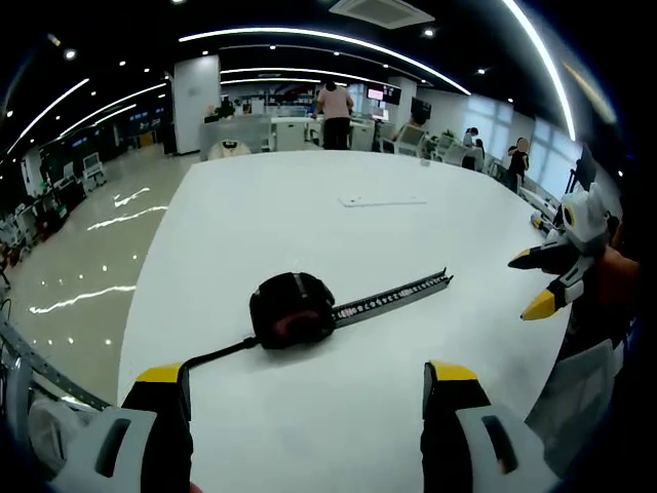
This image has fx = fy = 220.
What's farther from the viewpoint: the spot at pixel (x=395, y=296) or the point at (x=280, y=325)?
spot at pixel (x=395, y=296)
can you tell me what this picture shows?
a wide-angle view of a black tape measure with its strip pulled out on a white table, with yellow-tipped gripper fingers in front and a big office with a few people behind.
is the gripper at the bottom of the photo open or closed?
it's open, with its two fingers spread wide apart.
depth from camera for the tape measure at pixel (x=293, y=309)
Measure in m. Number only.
0.191
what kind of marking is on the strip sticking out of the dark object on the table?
it has a row of light printed markings on a dark background.
